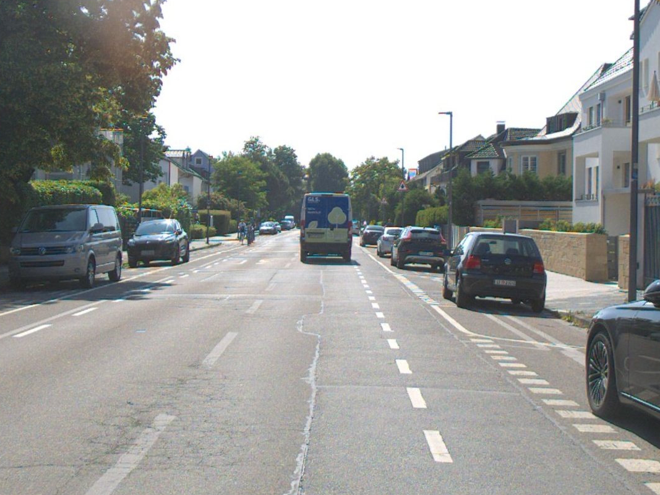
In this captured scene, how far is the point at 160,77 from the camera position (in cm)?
3067

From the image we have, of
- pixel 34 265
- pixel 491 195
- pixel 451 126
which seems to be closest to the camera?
pixel 34 265

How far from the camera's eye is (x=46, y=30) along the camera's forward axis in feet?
91.0

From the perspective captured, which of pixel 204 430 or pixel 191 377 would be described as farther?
pixel 191 377

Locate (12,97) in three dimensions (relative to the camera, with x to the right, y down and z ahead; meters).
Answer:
(-8.28, -3.72, 25.74)

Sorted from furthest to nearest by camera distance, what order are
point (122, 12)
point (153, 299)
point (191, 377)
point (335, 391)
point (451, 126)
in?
point (451, 126)
point (122, 12)
point (153, 299)
point (191, 377)
point (335, 391)

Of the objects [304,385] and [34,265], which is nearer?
[304,385]

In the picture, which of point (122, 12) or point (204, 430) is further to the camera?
point (122, 12)

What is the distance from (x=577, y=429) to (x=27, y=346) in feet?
22.8

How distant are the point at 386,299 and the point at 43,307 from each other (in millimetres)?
6752

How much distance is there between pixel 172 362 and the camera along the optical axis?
423 inches

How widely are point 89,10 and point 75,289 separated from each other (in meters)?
7.98

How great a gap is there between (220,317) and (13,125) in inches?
553

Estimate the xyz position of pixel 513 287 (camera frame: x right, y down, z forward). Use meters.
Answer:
(3.47, 0.71, 18.96)

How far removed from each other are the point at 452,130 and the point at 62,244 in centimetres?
2176

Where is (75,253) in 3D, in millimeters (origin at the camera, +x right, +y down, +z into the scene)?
(-5846, 147, 22801)

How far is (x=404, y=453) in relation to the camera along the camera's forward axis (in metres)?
6.72

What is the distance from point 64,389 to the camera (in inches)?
353

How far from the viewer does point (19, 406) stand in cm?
808

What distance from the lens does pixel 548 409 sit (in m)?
8.59

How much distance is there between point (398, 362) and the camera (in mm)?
11077

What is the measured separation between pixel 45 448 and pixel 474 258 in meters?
13.4

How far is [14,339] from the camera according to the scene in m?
12.8
